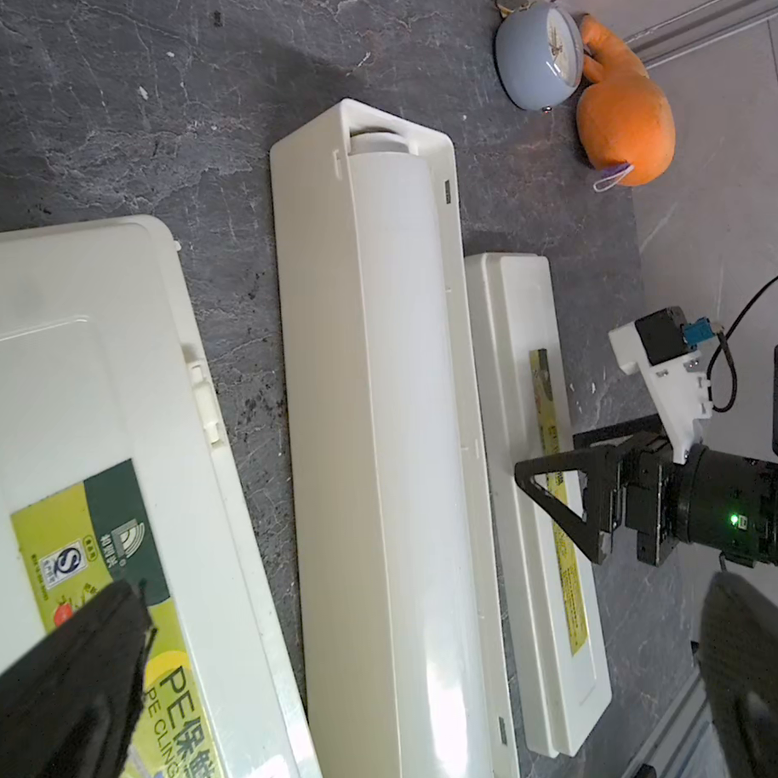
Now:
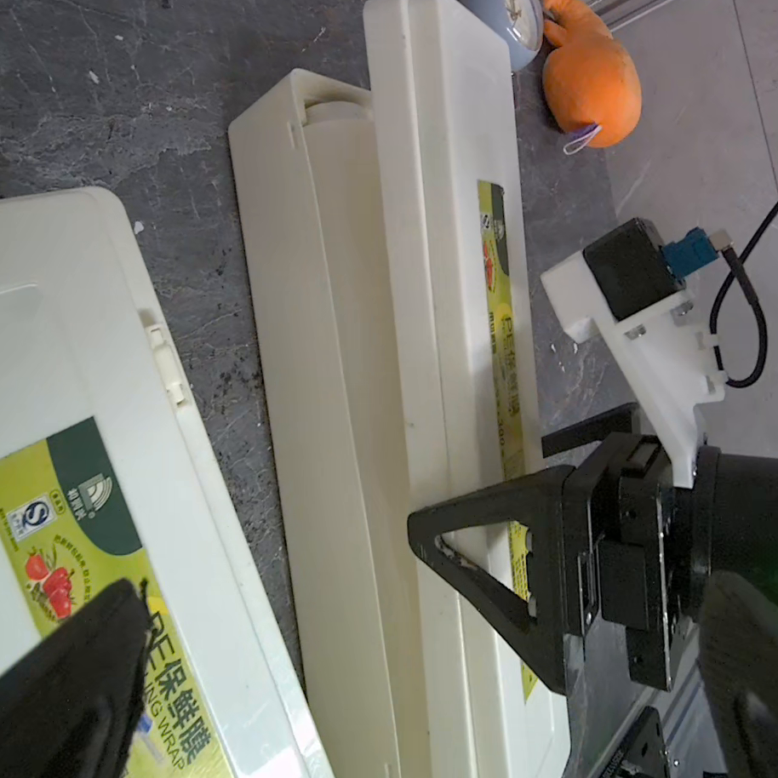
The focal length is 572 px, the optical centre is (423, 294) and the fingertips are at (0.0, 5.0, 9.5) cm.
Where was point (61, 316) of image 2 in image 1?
[107, 351]
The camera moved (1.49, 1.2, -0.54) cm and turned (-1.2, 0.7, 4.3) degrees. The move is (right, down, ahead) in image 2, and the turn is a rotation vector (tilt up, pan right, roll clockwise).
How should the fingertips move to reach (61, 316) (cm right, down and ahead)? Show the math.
In image 1: (107, 351)
Lens distortion: small
Without the rotation = (107, 351) rotated by (1.2, -0.7, -4.3) degrees = (103, 363)
Disparity in y = 363 - 316 = 47 px
Pixels from centre = 363 - 294 = 69 px
Depth = (focal length · move down - pixels from centre · move ahead) / disparity = (572 · 1.2 - 69 · (-0.54)) / 47 = (686.4 - (-37.26)) / 47 = 723.66 / 47 = 15.4 cm
Right of the camera = (x - centre x) · depth / focal length = (61 - 423) · 15.4 / 572 = -9.7 cm
Down from the camera = (y - centre y) · depth / focal length = (316 - 294) · 15.4 / 572 = 0.6 cm
Offset = (right, down, depth) - fingertips = (-9.7, 0.6, 15.4) - (0.0, 5.0, 9.5) = (-9.7, -4.4, 5.9) cm
Would the fingertips close on that exact spot? no
